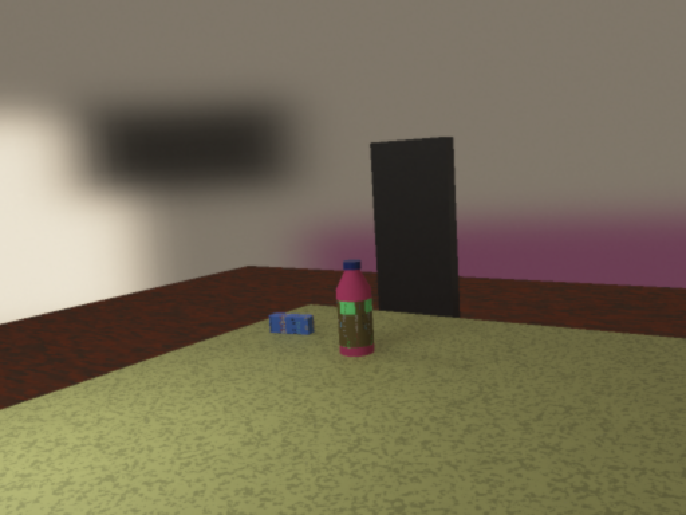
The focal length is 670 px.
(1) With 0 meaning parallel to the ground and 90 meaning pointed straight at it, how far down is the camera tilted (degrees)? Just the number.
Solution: 8
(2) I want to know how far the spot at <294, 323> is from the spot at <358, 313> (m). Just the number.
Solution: 0.214
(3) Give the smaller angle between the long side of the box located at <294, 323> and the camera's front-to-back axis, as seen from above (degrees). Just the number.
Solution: 64
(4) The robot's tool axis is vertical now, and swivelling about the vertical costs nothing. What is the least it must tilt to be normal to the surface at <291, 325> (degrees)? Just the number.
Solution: 90
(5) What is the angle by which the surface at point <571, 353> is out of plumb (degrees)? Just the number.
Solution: 90
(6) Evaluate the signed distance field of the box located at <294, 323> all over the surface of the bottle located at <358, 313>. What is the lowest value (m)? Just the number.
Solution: 0.126
